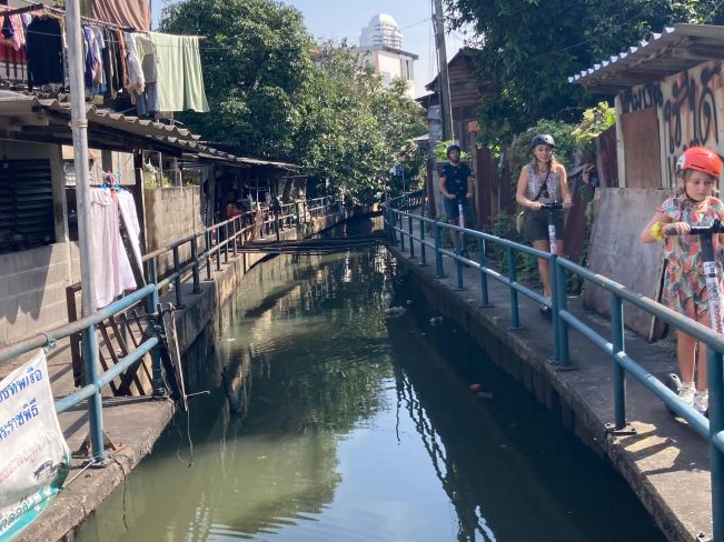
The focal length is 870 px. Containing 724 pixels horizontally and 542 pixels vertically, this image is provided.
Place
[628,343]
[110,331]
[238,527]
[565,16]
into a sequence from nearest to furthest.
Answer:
1. [238,527]
2. [628,343]
3. [110,331]
4. [565,16]

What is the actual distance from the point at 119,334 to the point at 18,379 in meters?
3.02

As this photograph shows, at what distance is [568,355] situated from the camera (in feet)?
22.4

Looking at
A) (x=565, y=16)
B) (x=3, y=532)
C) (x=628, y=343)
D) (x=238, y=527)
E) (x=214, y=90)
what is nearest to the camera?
(x=3, y=532)

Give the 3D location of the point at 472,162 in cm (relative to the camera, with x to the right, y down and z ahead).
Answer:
(229, -225, 1806)

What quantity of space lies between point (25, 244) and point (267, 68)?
1629 centimetres

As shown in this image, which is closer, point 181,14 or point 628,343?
point 628,343

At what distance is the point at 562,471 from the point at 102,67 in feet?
40.1

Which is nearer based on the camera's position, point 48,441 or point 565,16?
point 48,441

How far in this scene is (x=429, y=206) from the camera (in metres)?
21.7

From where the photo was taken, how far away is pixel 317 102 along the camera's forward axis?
27943mm

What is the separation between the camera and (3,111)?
23.7 feet

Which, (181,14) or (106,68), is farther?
(181,14)

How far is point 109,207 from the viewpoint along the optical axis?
767 cm

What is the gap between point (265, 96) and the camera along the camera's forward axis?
83.3 ft

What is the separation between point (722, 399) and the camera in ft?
11.2

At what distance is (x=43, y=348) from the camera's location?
438 centimetres

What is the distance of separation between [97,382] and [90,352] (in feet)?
0.59

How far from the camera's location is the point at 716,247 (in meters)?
4.81

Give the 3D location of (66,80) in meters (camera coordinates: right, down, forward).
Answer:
(-4.72, -3.05, 13.86)

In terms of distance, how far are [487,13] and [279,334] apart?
6471 mm

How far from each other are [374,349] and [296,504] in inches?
192

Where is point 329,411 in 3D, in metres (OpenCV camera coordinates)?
(-0.29, 1.25, 7.72)
